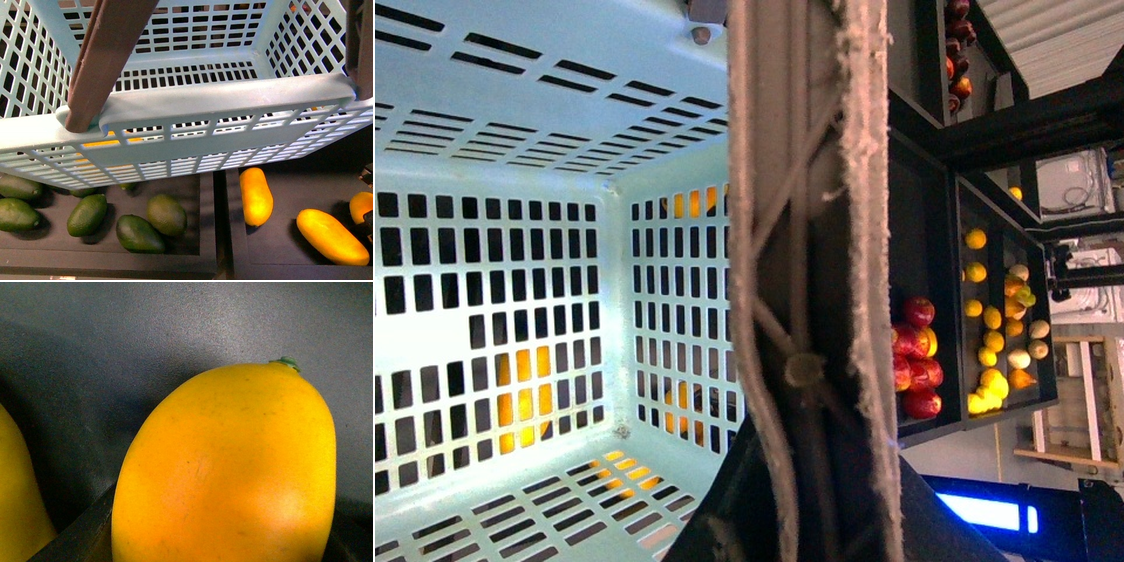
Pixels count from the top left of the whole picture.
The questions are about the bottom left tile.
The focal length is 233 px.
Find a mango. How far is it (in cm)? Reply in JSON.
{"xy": [233, 463], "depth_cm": 5.4}
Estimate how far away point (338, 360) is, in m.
0.09
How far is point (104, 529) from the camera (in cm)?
6.7
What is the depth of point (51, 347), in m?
0.09
